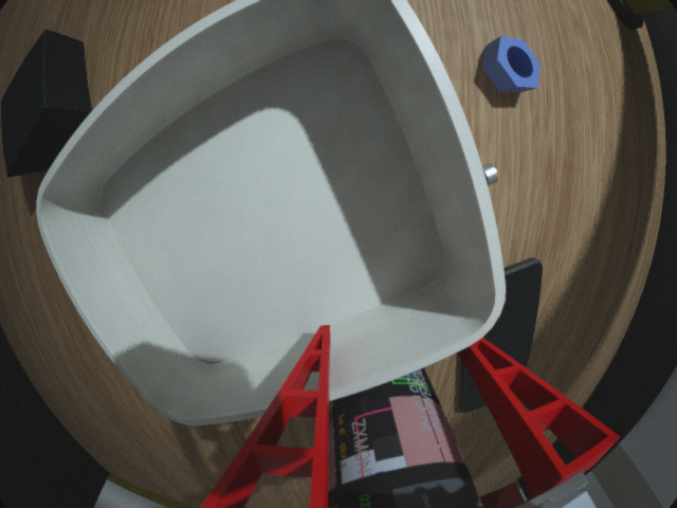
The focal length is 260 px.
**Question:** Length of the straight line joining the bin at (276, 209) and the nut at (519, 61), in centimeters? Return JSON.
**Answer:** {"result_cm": 17.4}

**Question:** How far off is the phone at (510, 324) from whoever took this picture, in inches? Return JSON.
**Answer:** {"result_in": 6.2}

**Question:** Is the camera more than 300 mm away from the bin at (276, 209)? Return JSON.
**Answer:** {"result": false}

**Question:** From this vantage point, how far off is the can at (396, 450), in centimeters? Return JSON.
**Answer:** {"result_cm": 7.7}

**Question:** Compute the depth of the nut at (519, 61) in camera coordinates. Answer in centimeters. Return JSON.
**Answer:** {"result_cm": 10.0}

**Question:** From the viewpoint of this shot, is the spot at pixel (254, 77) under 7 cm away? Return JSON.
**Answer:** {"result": false}

